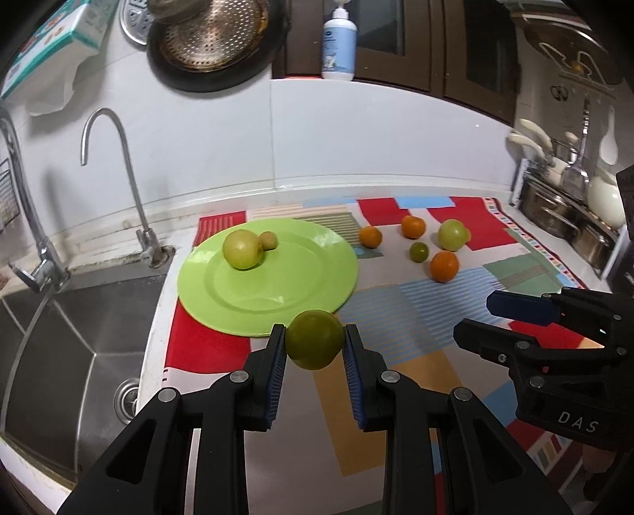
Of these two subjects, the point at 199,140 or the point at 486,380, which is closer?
the point at 486,380

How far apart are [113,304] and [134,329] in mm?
85

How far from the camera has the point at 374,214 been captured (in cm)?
43.0

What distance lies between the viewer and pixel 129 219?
1.203ft

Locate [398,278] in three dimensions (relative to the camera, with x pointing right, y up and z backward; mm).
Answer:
(107, -11, -295)

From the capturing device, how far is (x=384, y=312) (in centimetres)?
25.0

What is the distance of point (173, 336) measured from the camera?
203 millimetres

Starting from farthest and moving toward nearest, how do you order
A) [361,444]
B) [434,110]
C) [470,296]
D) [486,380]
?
1. [434,110]
2. [470,296]
3. [486,380]
4. [361,444]

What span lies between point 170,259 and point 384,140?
0.449 meters

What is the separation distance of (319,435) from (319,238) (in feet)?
0.833

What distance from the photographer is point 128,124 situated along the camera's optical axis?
271 mm

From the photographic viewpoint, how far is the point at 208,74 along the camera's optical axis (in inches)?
9.84

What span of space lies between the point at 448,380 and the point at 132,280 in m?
0.450

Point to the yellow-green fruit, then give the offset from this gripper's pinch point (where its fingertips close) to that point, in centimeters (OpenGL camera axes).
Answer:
(243, 250), offset (-8.3, 5.6, -14.7)

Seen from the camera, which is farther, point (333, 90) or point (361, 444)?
point (333, 90)

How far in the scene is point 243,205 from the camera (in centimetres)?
41.7

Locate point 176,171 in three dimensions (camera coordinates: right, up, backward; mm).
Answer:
(-244, 173, -358)

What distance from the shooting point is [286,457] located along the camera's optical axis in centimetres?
13.6

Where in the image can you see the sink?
(60, 341)
